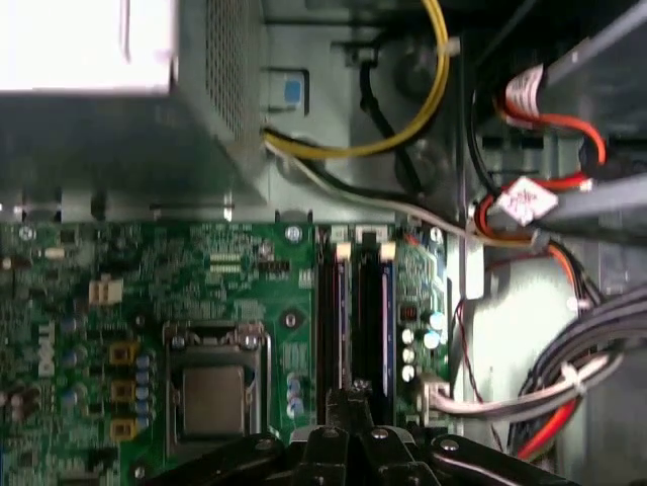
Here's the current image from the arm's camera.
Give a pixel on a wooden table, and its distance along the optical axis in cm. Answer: I can't find the wooden table in this picture.
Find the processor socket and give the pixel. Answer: (212, 400)
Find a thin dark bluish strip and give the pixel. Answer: (342, 315)
